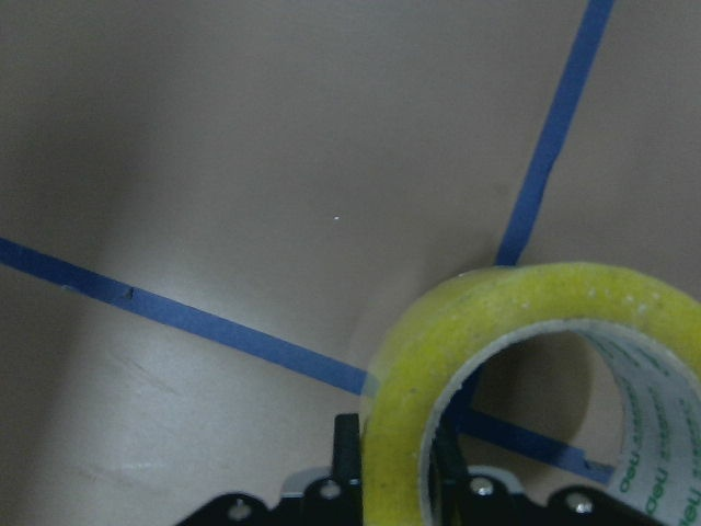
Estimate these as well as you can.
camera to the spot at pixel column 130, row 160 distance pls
0.205 meters.
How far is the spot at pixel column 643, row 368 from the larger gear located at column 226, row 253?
Larger gear not found.
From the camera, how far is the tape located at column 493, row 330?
0.136 meters.
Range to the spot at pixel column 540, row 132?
0.202 meters.
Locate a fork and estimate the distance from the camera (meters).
Not found.
